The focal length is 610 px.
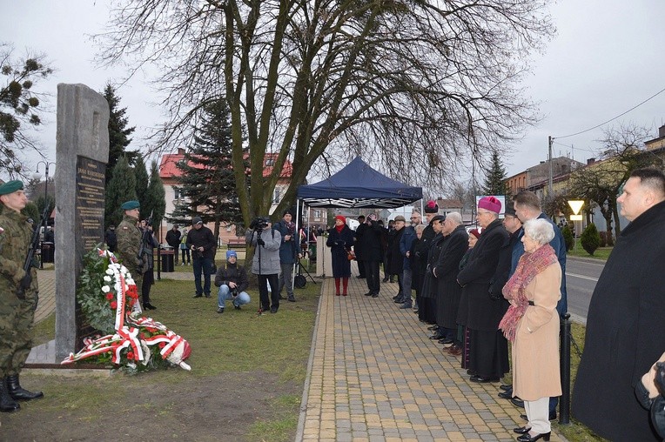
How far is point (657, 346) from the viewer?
2975mm

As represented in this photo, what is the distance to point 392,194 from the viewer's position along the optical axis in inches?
615

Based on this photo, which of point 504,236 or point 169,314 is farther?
point 169,314

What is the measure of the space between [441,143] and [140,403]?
37.4ft

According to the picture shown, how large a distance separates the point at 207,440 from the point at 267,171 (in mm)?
15010

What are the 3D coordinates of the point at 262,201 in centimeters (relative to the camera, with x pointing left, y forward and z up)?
(195, 1691, 54)

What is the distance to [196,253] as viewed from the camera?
1462 centimetres

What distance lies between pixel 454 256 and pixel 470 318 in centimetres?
161

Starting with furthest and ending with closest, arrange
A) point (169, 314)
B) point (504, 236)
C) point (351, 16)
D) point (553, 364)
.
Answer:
1. point (351, 16)
2. point (169, 314)
3. point (504, 236)
4. point (553, 364)

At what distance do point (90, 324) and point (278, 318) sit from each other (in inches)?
179

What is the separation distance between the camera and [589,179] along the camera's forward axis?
40375 millimetres

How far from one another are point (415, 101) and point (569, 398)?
10.3m

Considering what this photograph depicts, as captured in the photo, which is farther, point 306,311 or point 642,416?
point 306,311

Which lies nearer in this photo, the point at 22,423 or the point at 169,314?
the point at 22,423

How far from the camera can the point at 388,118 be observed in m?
16.2

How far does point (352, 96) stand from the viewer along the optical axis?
16547 millimetres

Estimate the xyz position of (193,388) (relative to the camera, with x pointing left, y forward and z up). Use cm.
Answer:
(146, 638, -176)

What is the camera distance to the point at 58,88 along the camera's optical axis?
7.22m

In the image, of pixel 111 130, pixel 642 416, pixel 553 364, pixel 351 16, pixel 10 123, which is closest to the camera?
pixel 642 416

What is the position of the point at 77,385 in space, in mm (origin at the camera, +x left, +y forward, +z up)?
(2709, 6480, -1746)

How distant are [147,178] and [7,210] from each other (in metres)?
35.4

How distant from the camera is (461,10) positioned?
1519cm

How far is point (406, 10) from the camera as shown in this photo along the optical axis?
1462cm
